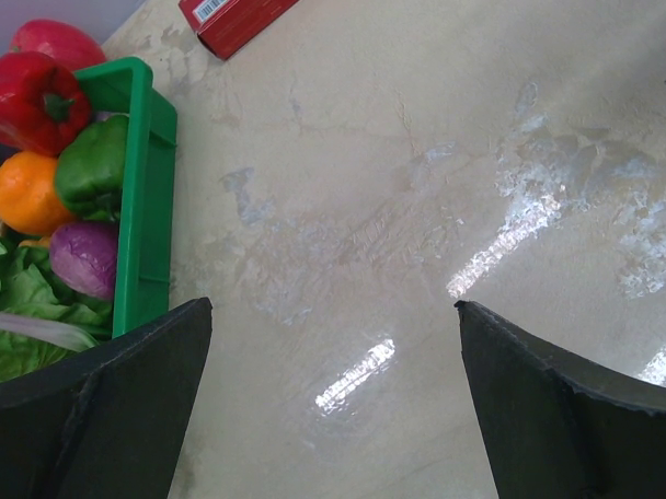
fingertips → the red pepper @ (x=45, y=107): 328 mm
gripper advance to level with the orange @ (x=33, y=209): 177 mm
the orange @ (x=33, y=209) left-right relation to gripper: left
